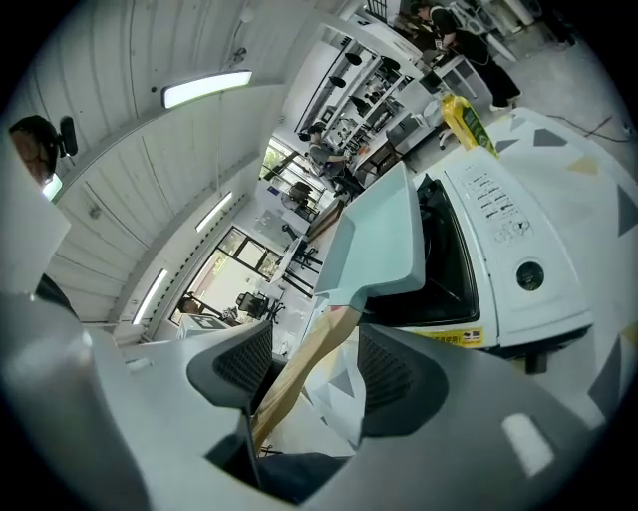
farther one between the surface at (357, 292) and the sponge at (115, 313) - sponge not found
estimated depth of the surface at (323, 277) - 23.5 centimeters
